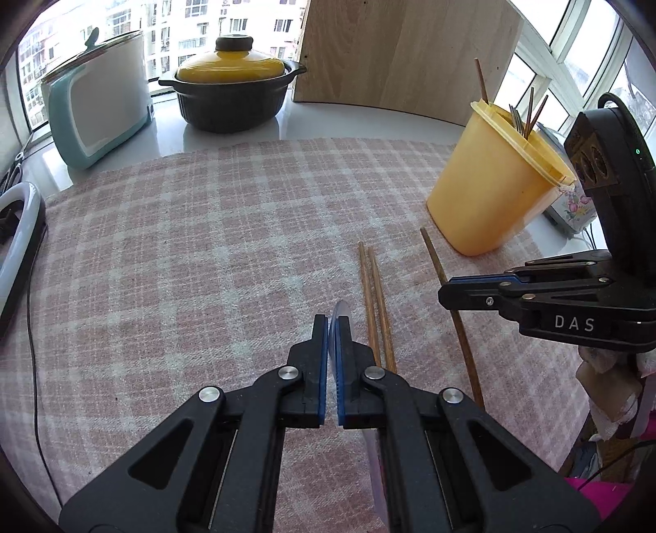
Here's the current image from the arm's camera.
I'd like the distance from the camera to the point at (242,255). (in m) That's 0.191 m.
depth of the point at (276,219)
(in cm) Maybe 21.8 cm.
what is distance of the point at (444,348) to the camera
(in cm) Somewhere near 18.7 cm.
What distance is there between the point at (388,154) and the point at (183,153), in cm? Around 26.7 cm, point to point.
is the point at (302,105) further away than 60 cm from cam no
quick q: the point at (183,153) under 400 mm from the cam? yes
